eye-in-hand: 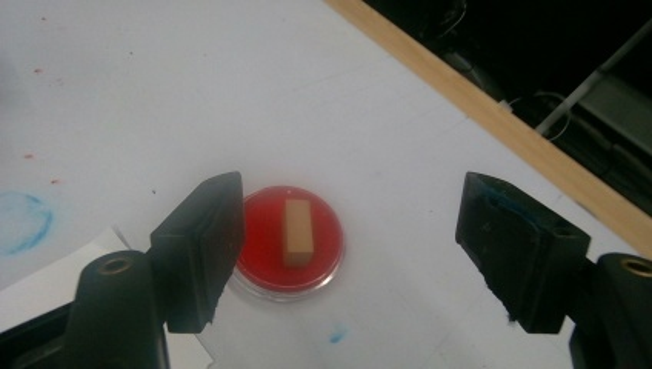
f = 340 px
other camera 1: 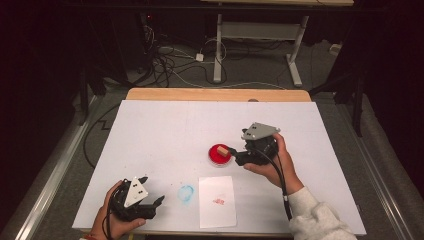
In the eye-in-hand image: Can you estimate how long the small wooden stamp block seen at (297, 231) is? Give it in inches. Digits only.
1.5
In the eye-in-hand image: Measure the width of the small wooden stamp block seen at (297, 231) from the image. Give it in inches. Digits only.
0.6
